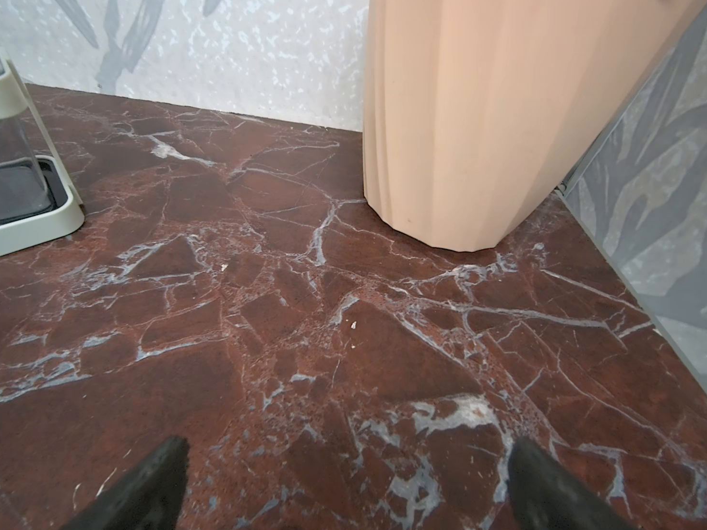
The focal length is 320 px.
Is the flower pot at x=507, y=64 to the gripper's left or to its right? The flower pot at x=507, y=64? right.
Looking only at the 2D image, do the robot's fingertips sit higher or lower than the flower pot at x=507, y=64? In the 2D image, the robot's fingertips appear lower than the flower pot at x=507, y=64.
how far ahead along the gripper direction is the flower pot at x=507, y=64 13.2 centimetres forward.
